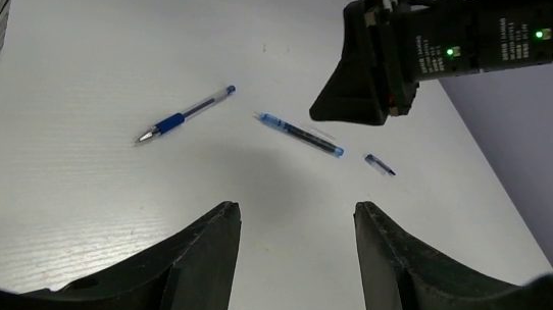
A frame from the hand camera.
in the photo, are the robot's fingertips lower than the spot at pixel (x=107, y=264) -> no
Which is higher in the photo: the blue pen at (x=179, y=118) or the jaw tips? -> the blue pen at (x=179, y=118)
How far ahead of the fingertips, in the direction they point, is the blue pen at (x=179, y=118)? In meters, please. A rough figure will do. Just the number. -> 0.18
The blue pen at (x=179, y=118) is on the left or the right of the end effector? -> left
